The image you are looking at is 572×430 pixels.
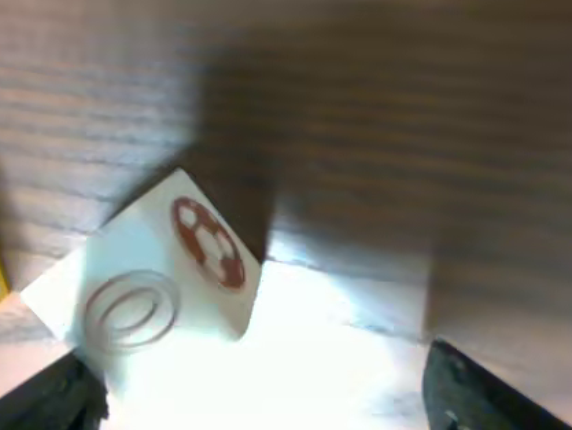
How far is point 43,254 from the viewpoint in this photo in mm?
109

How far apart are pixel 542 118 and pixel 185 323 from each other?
3.07 inches

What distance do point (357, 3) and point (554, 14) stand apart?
1.40 inches

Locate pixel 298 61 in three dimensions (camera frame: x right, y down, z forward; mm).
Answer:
(2, -31, 90)

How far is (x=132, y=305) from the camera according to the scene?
0.08m

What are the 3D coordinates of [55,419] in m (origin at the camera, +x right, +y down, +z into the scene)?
(-0.039, 0.035, 0.073)

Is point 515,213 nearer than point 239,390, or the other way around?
point 515,213

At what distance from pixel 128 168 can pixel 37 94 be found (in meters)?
0.03

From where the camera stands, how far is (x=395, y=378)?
0.11m

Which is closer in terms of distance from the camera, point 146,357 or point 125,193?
point 146,357

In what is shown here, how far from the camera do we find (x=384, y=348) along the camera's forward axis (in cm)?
10.9

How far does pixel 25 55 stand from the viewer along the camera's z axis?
94 mm

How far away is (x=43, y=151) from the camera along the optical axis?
100 mm

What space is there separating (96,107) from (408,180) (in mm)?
69

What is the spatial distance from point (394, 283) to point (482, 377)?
0.03 meters

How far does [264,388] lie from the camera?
0.12m

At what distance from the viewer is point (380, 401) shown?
0.374 feet

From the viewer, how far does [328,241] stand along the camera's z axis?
0.10m

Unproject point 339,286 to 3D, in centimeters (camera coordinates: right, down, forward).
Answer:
(1.2, 1.7, 10.5)
